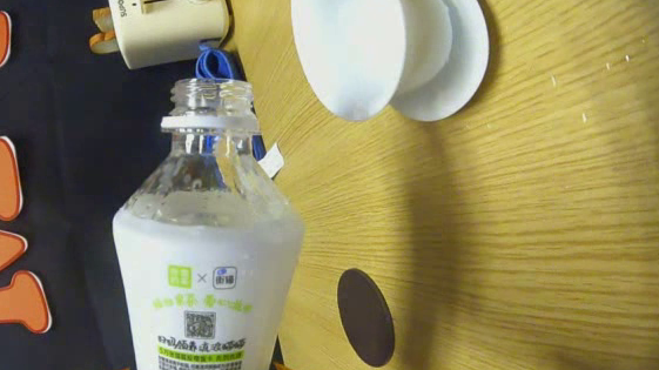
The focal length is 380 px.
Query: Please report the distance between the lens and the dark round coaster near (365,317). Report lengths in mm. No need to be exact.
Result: 276 mm
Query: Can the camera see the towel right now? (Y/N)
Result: N
